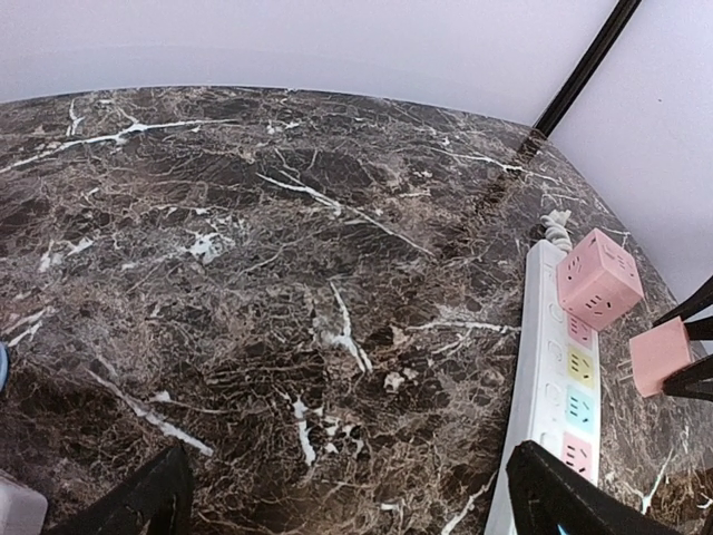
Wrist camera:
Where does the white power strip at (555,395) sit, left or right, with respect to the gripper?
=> Right for the white power strip at (555,395).
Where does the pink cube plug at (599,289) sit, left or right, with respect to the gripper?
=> Right for the pink cube plug at (599,289).
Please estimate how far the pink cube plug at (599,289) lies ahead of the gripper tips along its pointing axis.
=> 184 millimetres.
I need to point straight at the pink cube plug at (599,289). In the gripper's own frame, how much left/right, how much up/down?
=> The alignment correction needed for the pink cube plug at (599,289) in the gripper frame is 211 millimetres to the right and 41 millimetres down.
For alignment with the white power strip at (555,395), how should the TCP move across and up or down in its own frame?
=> You'd move 149 millimetres to the right and 95 millimetres down.
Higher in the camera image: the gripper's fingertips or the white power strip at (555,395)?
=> In the camera image, the white power strip at (555,395) appears higher than the gripper's fingertips.
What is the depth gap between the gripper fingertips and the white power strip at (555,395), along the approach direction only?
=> 121 millimetres along the approach axis.
